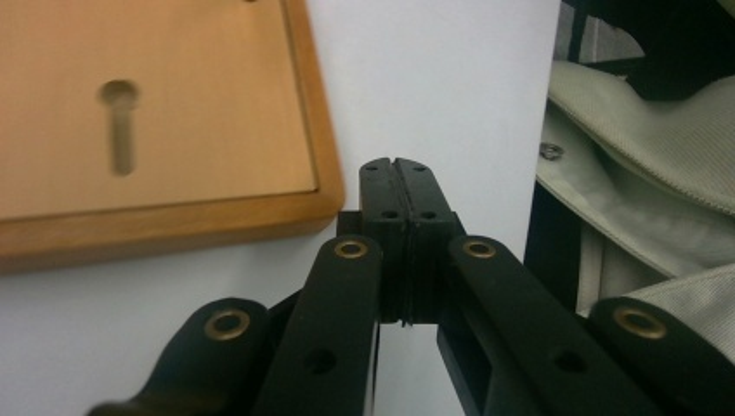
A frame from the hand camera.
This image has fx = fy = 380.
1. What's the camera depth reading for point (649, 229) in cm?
20.6
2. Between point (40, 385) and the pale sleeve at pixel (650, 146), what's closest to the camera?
point (40, 385)
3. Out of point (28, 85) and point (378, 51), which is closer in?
point (28, 85)
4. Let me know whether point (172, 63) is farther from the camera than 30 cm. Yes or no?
No.
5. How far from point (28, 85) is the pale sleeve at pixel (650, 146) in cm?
29.1
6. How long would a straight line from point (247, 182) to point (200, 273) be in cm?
3.3
